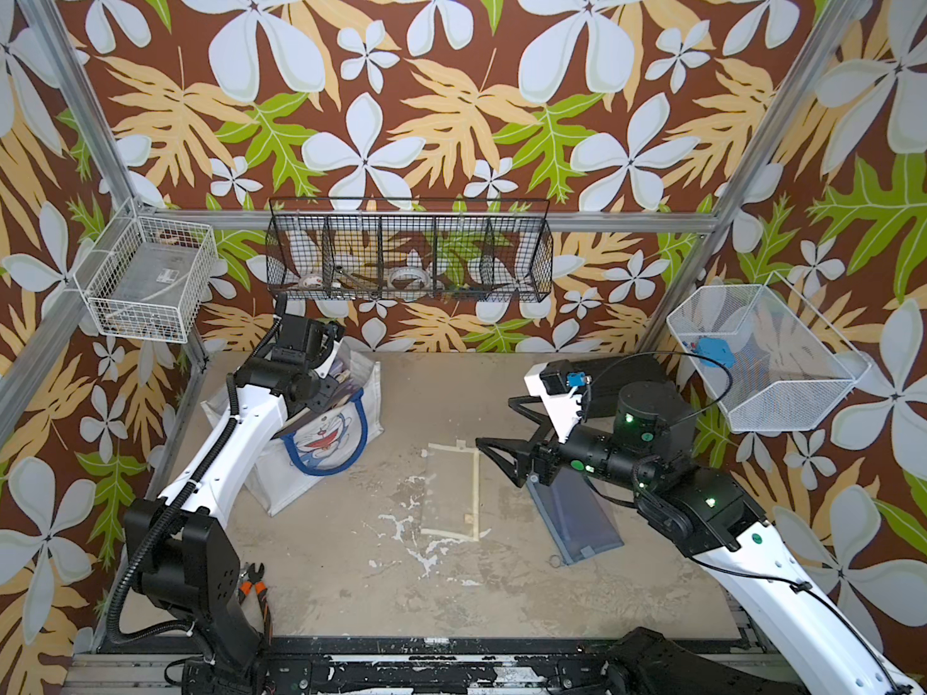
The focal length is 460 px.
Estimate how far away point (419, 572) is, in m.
0.876
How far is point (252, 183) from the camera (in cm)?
90.9
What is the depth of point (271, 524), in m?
0.939
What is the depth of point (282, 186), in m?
0.911
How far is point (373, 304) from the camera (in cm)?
115.0
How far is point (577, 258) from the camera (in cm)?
104.6
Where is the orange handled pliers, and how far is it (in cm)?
(254, 573), 87.2 cm
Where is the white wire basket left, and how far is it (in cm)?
(151, 272), 88.1 cm
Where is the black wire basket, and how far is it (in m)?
(329, 248), 0.986 m
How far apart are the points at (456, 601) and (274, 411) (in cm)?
52.1
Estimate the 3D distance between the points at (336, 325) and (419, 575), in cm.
48.9
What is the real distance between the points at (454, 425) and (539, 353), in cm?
34.9
